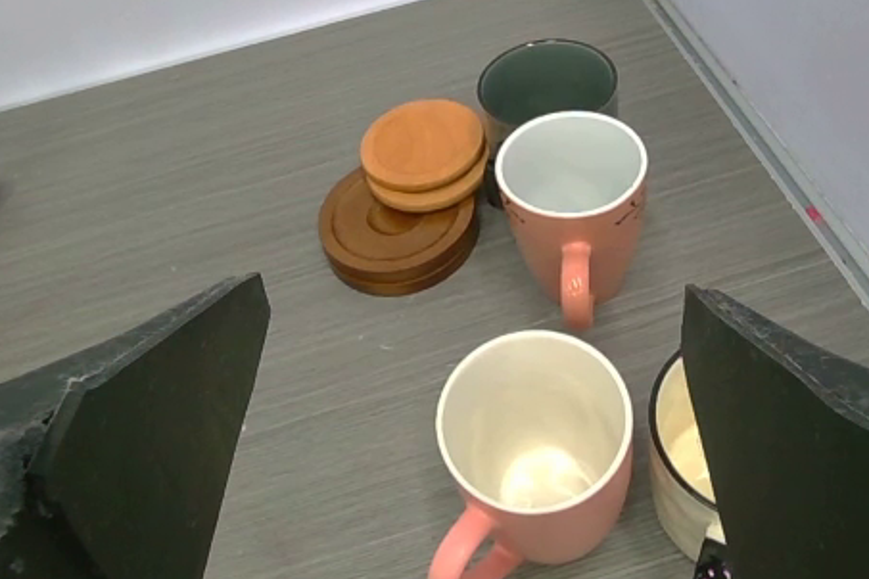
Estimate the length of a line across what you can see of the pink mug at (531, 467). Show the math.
Real size ≈ 10.1 cm
Edges: (527, 560), (539, 331)
Apparent size = sqrt((539 - 527)^2 + (560 - 331)^2) = 229 px
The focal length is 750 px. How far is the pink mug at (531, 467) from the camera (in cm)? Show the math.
Distance from the camera = focal length * real size / apparent size = 750 * 10.1 / 229 = 33.1 cm
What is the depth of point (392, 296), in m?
0.49
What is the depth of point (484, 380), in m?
0.34
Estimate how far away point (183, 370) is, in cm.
11.0
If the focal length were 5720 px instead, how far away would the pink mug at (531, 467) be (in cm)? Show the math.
Distance from the camera = focal length * real size / apparent size = 5720 * 10.1 / 229 = 252.3 cm
